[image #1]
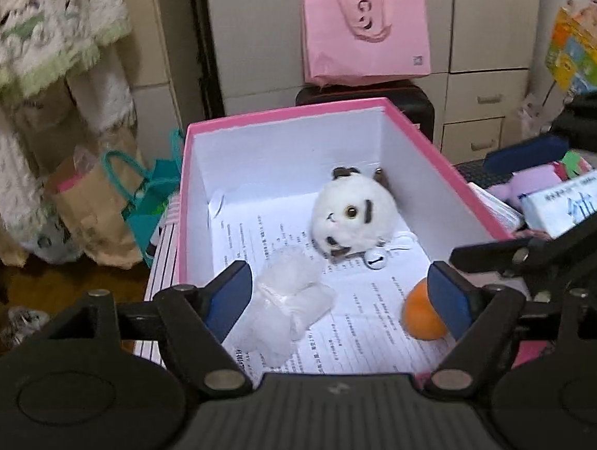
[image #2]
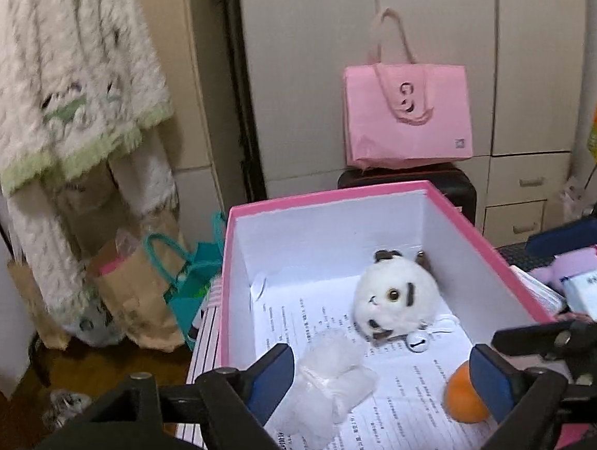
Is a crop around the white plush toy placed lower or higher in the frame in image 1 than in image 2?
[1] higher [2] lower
1

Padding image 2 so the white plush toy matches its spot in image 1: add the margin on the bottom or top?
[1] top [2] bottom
2

